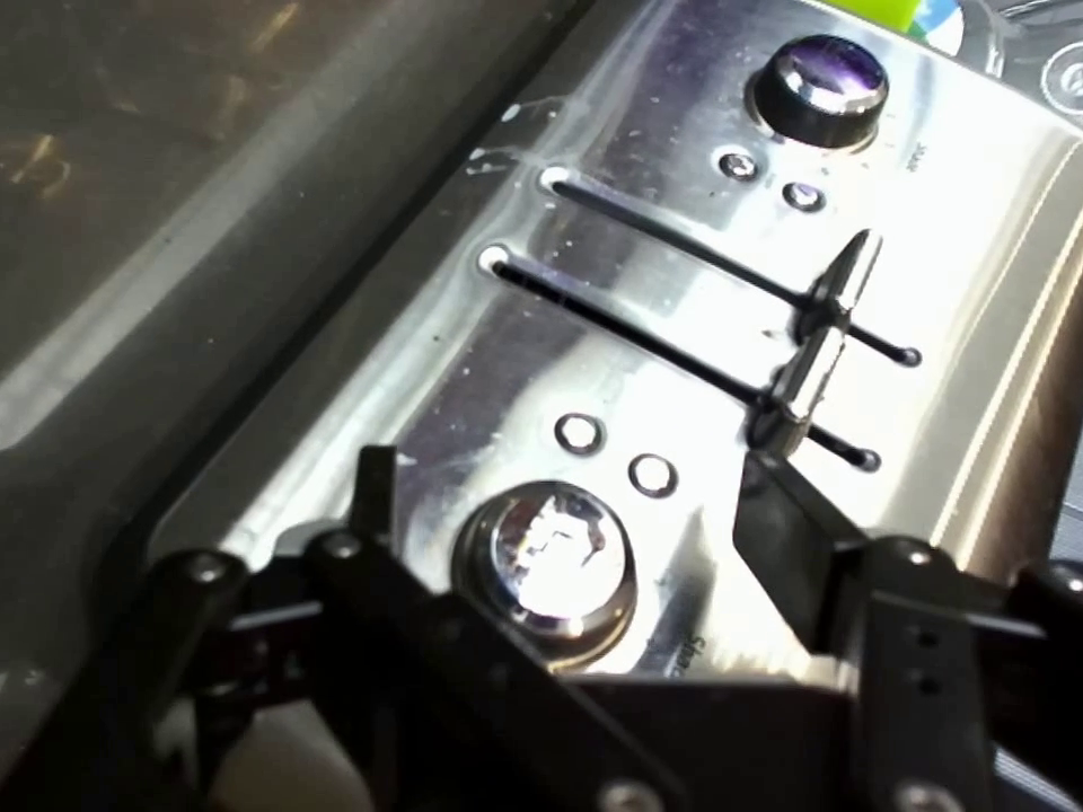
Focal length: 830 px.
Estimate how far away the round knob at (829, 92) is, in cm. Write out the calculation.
Physical size ≈ 3.5 cm
Edges: (764, 71), (881, 110)
Apparent size = √((881 − 764)² + (110 − 71)²) = 123 px
Depth = focal length × physical size ÷ apparent size = 830 × 3.5 ÷ 123 = 23.6 cm
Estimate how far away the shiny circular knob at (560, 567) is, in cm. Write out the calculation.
Physical size ≈ 3.8 cm
Edges: (484, 504), (624, 620)
Apparent size = √((624 − 484)² + (620 − 504)²) = 182 px
Depth = focal length × physical size ÷ apparent size = 830 × 3.8 ÷ 182 = 17.3 cm
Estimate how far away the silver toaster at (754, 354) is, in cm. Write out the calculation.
Physical size ≈ 19.1 cm
Edges: (388, 251), (1074, 445)
Apparent size = √((1074 − 388)² + (445 − 251)²) = 713 px
Depth = focal length × physical size ÷ apparent size = 830 × 19.1 ÷ 713 = 22.2 cm
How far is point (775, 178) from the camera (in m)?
0.240
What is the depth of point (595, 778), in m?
0.071
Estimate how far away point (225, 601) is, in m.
0.107
